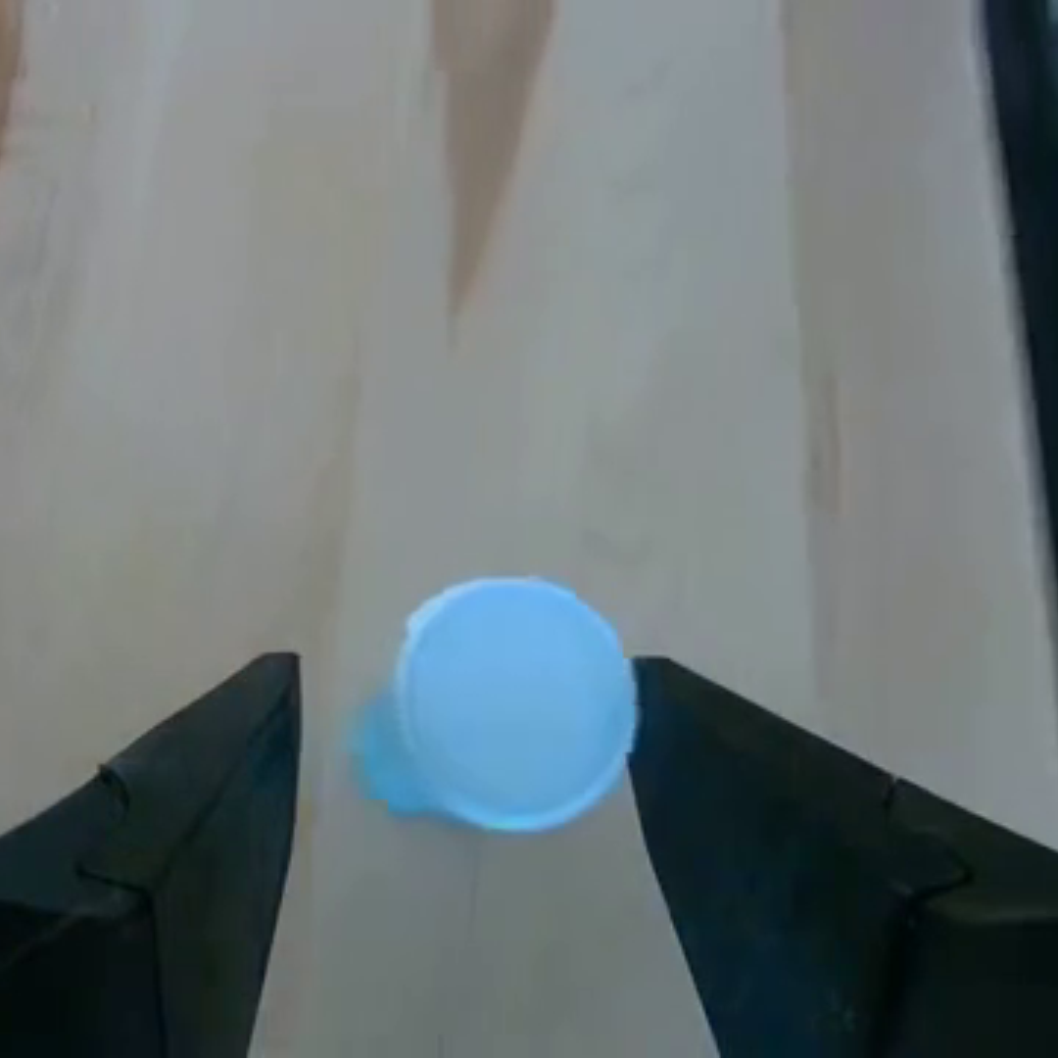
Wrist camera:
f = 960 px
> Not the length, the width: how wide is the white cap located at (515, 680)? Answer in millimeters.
I'd put it at 26 millimeters.
